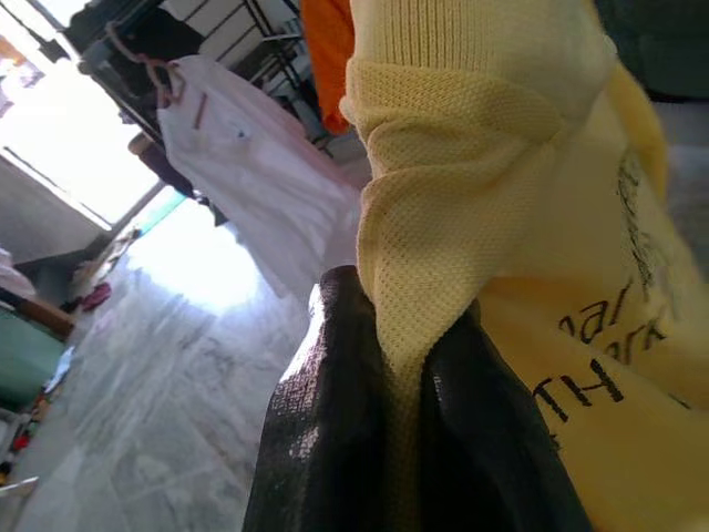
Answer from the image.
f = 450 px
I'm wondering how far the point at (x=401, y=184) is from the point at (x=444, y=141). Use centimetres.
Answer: ~1.6cm
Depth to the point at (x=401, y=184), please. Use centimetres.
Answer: ~7.3cm
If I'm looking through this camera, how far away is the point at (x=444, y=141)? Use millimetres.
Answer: ~82mm
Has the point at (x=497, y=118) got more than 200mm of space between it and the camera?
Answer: no
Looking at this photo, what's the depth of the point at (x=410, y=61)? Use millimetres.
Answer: ~86mm
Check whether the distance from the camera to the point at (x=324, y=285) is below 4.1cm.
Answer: no
